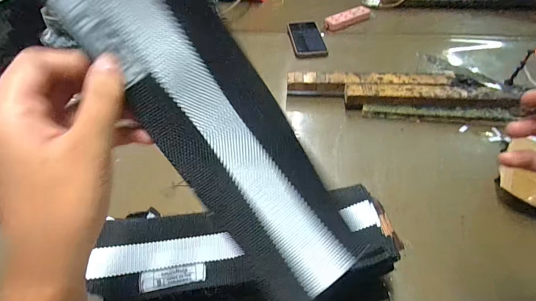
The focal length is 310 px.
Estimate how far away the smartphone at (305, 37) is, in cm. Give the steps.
Opposite edges: (288, 24), (327, 55)
Actual size across the line of sight ≈ 13.2 cm
Size in pixels = √((327 − 288)² + (55 − 24)²) = 50 px
Depth = focal length × actual size ÷ size in pixels = 310 × 13.2 ÷ 50 = 81.8 cm
